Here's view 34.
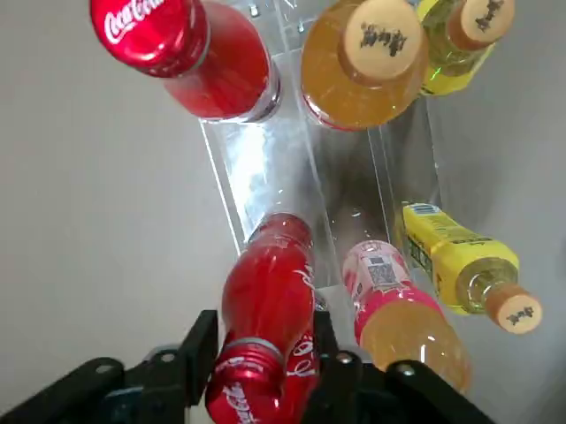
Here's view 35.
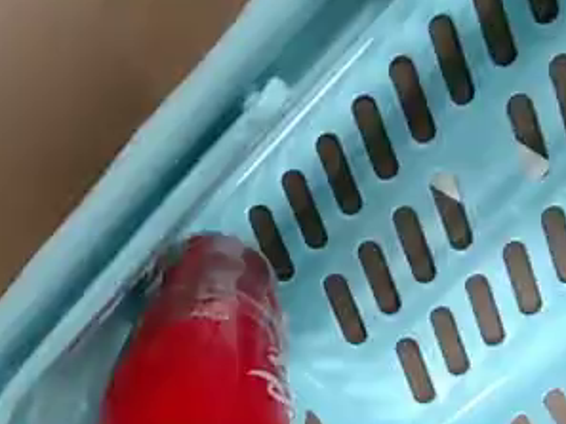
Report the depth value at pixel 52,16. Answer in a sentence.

I'd estimate 31.6 cm.

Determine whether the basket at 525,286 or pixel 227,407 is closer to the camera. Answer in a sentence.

Pixel 227,407 is nearer.

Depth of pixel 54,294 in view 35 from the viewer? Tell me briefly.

Looks like 15.9 cm.

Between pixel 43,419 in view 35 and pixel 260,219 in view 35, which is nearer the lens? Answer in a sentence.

Pixel 43,419 in view 35 is in front.

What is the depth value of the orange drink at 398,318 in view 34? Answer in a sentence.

The camera is 22.6 cm from the orange drink at 398,318 in view 34.

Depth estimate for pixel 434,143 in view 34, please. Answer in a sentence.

The depth is 41.4 cm.

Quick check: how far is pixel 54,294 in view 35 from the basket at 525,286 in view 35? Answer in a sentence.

I'd say 23.8 cm.

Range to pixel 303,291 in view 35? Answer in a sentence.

The camera is 33.8 cm from pixel 303,291 in view 35.

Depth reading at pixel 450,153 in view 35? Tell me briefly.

Approximately 32.2 cm.

